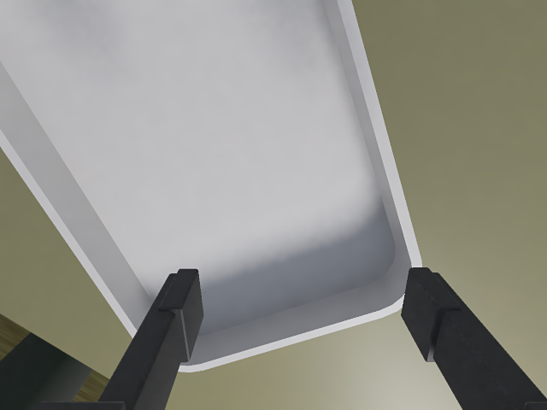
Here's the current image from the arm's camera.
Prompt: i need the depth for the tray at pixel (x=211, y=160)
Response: 0.169 m

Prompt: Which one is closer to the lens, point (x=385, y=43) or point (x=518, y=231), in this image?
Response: Point (x=385, y=43)

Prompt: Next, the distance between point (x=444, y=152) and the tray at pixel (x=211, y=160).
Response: 0.130 m

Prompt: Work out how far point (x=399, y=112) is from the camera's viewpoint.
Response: 0.162 m

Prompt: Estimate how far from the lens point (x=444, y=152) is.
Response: 0.168 m

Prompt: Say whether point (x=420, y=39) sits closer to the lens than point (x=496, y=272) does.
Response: Yes

